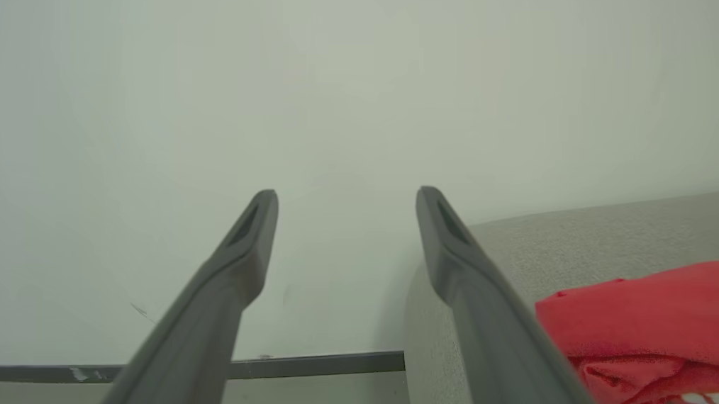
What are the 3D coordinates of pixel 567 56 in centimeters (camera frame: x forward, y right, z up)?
(36.9, 21.8, 15.2)

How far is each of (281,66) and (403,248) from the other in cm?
28.5

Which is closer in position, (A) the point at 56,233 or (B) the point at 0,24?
(B) the point at 0,24

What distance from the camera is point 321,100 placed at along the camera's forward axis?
0.387 m

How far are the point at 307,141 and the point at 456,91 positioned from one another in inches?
6.95

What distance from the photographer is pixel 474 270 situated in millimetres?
79

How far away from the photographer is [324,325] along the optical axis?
0.573 meters

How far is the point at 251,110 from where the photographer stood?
392 mm

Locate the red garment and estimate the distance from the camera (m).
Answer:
(668, 322), 0.174 m

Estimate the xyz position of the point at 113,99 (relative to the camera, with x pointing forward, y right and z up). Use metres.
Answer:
(0.382, -0.289, 0.121)

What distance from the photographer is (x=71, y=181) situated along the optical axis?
1.424ft

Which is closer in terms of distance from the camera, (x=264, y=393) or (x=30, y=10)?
(x=30, y=10)

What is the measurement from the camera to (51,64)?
14.19 inches

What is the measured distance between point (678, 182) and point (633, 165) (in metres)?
0.066

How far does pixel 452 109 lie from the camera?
394 millimetres

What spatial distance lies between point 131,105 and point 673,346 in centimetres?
50.0

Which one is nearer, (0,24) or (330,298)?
(0,24)

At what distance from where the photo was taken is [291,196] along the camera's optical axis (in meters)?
0.449
